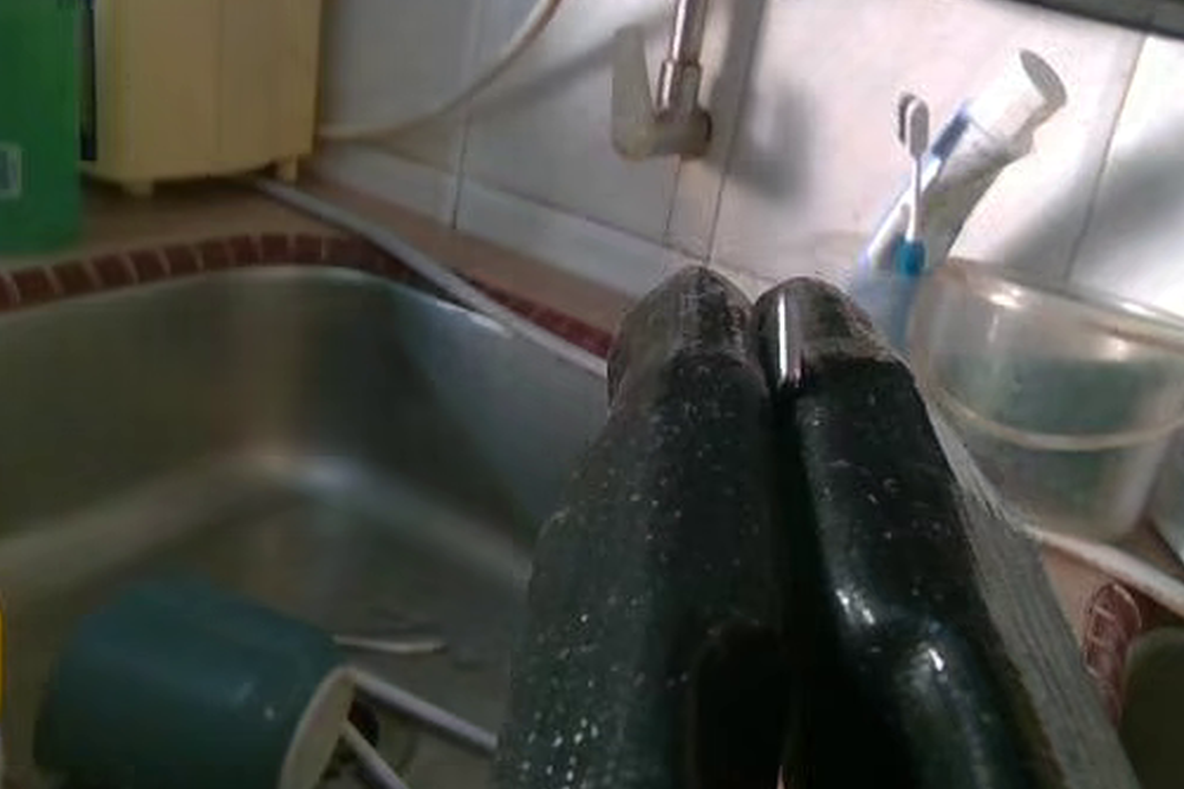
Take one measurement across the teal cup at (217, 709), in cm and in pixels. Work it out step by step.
Actual size: about 11.4 cm
Edge pixels: (62, 655), (334, 750)
Size in pixels = sqrt((334 - 62)^2 + (750 - 655)^2) = 288 px
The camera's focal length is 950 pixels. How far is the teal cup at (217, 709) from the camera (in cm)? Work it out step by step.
Distance = focal length * actual size / size in pixels = 950 * 11.4 / 288 = 37.6 cm
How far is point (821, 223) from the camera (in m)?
0.539
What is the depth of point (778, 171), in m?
0.545
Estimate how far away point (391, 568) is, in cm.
54.2
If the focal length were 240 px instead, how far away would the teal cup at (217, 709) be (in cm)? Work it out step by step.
Distance = focal length * actual size / size in pixels = 240 * 11.4 / 288 = 9.5 cm
